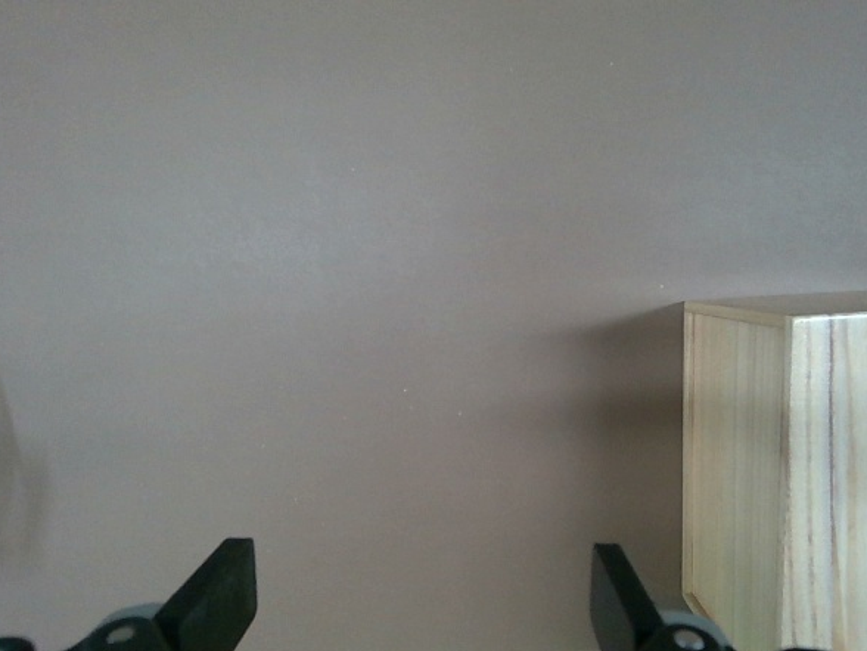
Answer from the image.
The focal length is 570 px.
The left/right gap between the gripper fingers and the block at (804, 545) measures 11 in right.
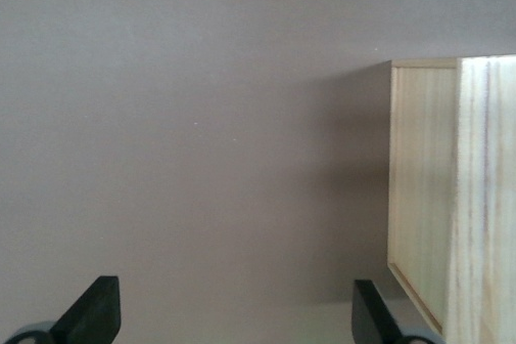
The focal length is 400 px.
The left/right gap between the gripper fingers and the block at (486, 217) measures 10 in right.
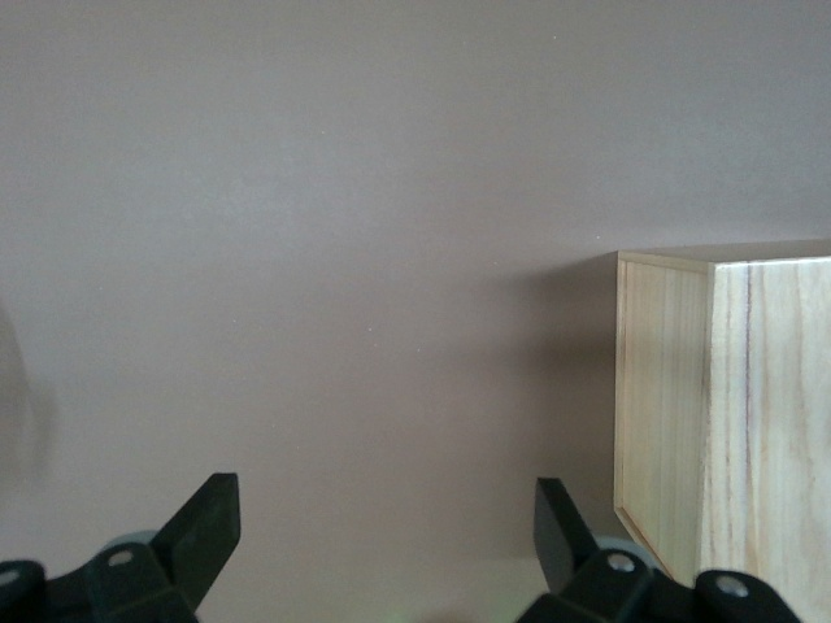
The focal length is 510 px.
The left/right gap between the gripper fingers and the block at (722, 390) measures 10 in right.
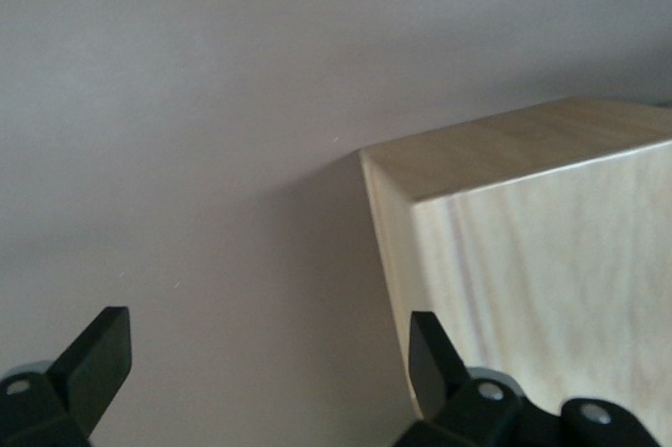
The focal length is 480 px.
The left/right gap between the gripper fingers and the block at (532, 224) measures 7 in right.
